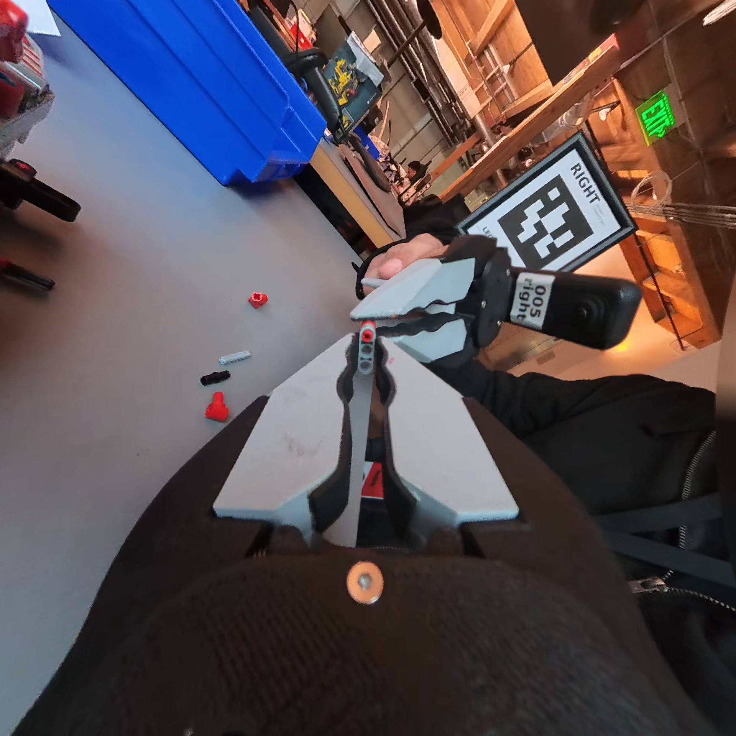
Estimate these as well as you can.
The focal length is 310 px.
Which one is more in the foreground, pixel (595, 493) or pixel (626, 158)? Answer: Pixel (595, 493).
Depth of pixel (707, 97) from the viewer? Answer: Approx. 2713 millimeters.
Depth of pixel (572, 207) from the viewer? Answer: Approx. 677 millimeters.
Looking at this photo, what's the depth of pixel (659, 31)? Answer: Approx. 2523 millimeters.
Compared with pixel (64, 278), is pixel (423, 561) closer to the camera? Write 1 for yes and 0 for no. Answer: 1
What's the distance between pixel (64, 278) and pixel (626, 158)? Answer: Approx. 5372 millimeters.
Report the point-to-point distance between pixel (659, 31) and pixel (423, 561). Answer: Approx. 4410 millimeters.
